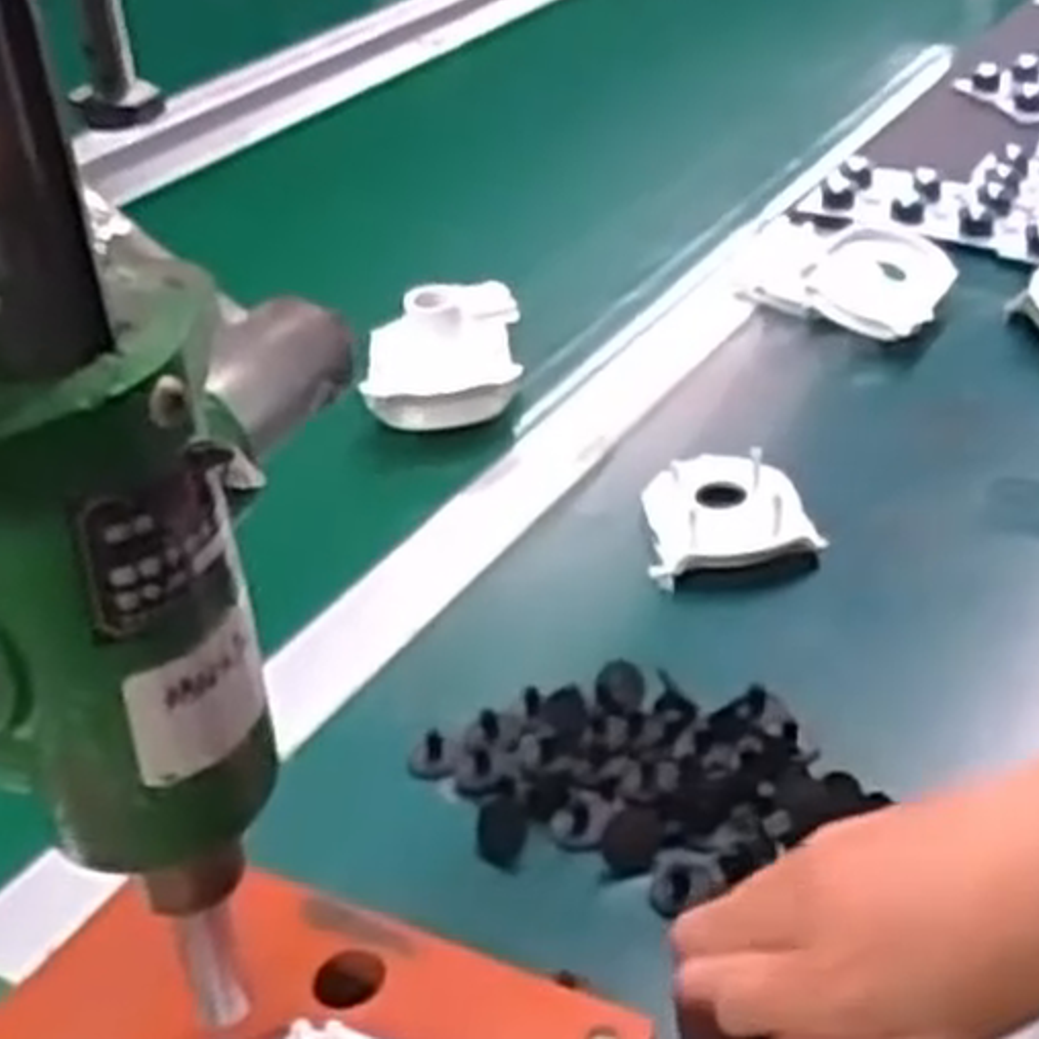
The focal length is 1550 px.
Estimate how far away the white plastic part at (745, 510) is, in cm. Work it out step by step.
Edge pixels: (649, 577), (823, 536)
Actual span ≈ 7.5 cm
Apparent span = √((823 − 649)² + (577 − 536)²) = 179 px
Depth = focal length × actual span ÷ apparent span = 1550 × 7.5 ÷ 179 = 64.9 cm
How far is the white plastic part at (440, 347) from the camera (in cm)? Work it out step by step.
Edge pixels: (366, 369), (523, 369)
Actual span ≈ 7.6 cm
Apparent span = 523 − 366 = 157 px
Depth = focal length × actual span ÷ apparent span = 1550 × 7.6 ÷ 157 = 75.0 cm
